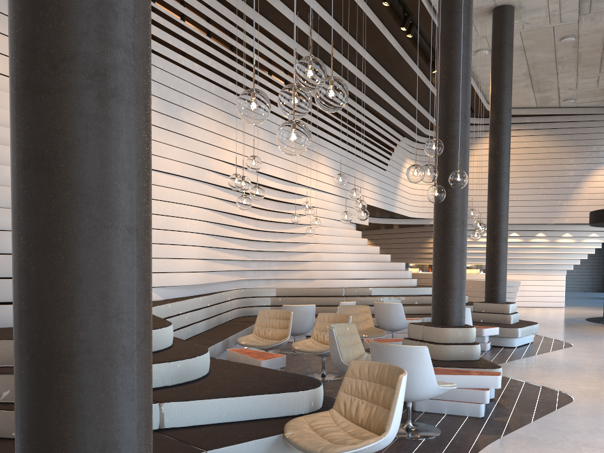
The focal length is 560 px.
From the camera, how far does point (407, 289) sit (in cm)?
1191

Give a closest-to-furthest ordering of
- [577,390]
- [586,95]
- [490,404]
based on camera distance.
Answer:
[490,404] < [577,390] < [586,95]

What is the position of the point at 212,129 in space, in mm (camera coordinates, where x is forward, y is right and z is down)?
(8164, -1274, -1363)

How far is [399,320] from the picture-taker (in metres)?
9.21

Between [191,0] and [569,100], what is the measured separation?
1255 cm

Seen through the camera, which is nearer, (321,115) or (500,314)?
(500,314)

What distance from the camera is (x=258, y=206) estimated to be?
972 centimetres

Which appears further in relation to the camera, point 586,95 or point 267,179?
point 586,95

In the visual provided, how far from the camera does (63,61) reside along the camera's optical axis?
146 cm

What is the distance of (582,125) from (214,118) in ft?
44.3

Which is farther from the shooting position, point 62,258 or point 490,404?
point 490,404

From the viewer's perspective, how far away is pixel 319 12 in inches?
392

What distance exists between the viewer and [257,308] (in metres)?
10.7

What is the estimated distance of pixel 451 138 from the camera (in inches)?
250

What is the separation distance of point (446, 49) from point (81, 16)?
18.3 ft

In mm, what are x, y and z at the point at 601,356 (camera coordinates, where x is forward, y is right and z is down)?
(8512, 4607, 1999)

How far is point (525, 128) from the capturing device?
58.5ft

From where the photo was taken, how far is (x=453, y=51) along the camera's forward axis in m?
6.42

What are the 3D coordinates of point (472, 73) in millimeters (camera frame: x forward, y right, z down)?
(14498, 4227, -3759)

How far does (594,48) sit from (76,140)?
13.8m

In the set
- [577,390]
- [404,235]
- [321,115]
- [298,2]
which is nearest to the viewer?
[577,390]

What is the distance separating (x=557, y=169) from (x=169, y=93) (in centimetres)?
1400

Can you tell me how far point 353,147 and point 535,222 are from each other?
25.1ft
